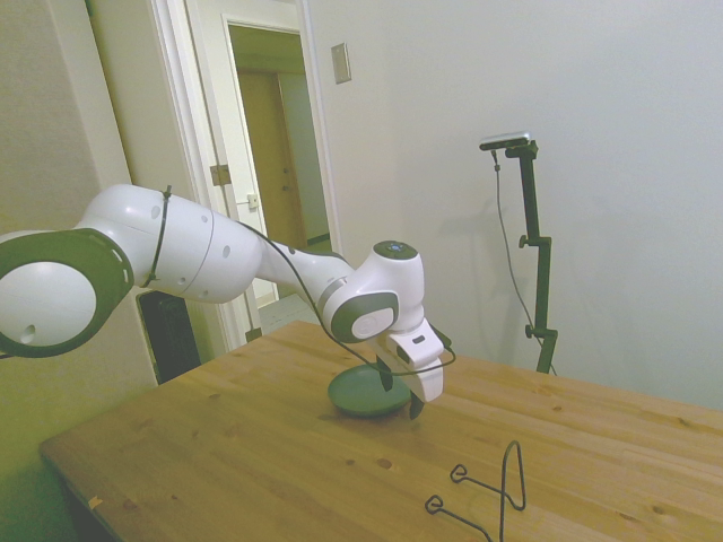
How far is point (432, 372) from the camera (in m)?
0.71
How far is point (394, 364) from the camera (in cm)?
78.5
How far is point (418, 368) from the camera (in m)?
0.70
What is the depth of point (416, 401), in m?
0.78
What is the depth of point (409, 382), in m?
0.76
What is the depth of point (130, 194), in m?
0.44
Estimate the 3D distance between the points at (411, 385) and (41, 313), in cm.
55.3
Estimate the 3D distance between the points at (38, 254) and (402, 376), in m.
0.57
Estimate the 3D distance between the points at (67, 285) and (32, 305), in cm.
2.7
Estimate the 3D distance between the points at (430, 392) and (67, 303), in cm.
53.2
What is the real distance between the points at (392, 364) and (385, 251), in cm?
23.7
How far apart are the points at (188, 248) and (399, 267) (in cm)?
30.2
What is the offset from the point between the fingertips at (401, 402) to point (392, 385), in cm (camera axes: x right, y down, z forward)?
-1.6, -2.6, 2.8
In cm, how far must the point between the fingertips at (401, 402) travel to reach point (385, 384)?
4.6
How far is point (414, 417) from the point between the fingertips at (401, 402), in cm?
5.1
